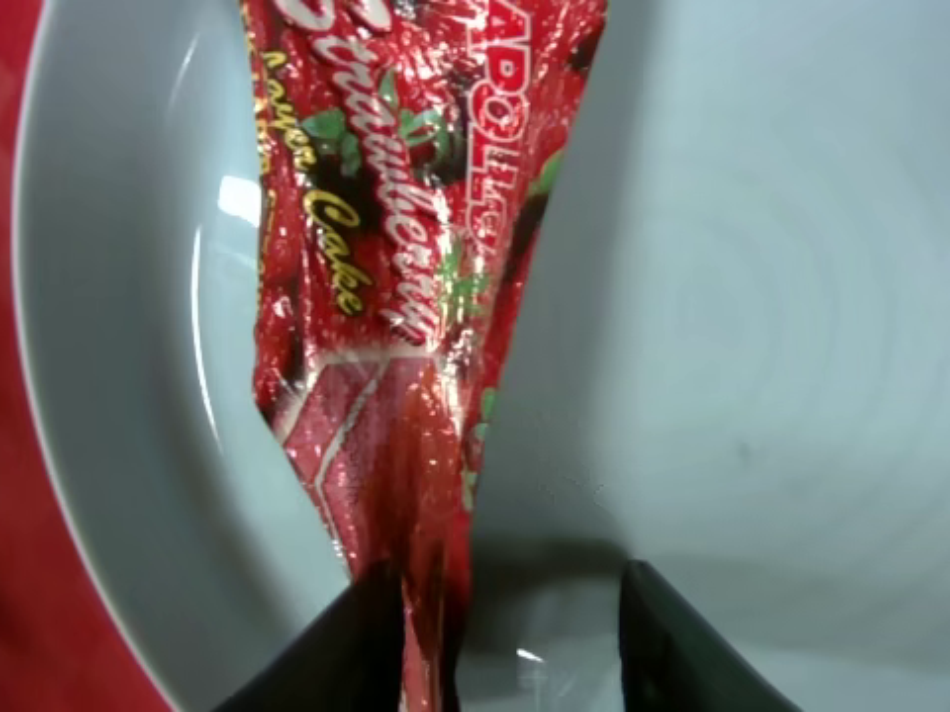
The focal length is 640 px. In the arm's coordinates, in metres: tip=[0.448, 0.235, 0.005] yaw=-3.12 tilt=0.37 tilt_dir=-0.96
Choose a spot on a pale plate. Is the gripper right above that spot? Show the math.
Pale plate: at (826, 396)
Where the gripper would land: (519, 568)
Error right in the image ≈ 0.044 m
Error up in the image ≈ 0.030 m
Image right, in the arm's axes = (cos(yaw), sin(yaw)) = (cos(-3.12), sin(-3.12)) = (-1.000, -0.022)
Image up, in the arm's axes = (-sin(yaw), cos(yaw)) = (0.022, -1.000)
Move = error right · image right + error up · image up = 0.044 · (-1.000, -0.022) + 0.030 · (0.022, -1.000) = (-0.043, -0.031) m
Goal = tip + move = (0.448, 0.235) + (-0.043, -0.031) = (0.405, 0.204) m
Length of the move = √((-0.043)² + (-0.031)²) = 0.053 m
Lined up (within 0.02 m)? 0.053 ≥ 0.02, so no
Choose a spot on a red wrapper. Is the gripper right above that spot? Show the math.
Red wrapper: at (418, 91)
Where the gripper would land: (519, 568)
Error right in the image ≈ -0.011 m
Error up in the image ≈ 0.069 m
Image right, in the arm's axes = (cos(yaw), sin(yaw)) = (cos(-3.12), sin(-3.12)) = (-1.000, -0.022)
Image up, in the arm's axes = (-sin(yaw), cos(yaw)) = (0.022, -1.000)
Move = error right · image right + error up · image up = -0.011 · (-1.000, -0.022) + 0.069 · (0.022, -1.000) = (0.013, -0.069) m
Goal = tip + move = (0.448, 0.235) + (0.013, -0.069) = (0.461, 0.166) m
Length of the move = √(0.013² + (-0.069)²) = 0.070 m
Lined up (within 0.02 m)? 0.070 ≥ 0.02, so no
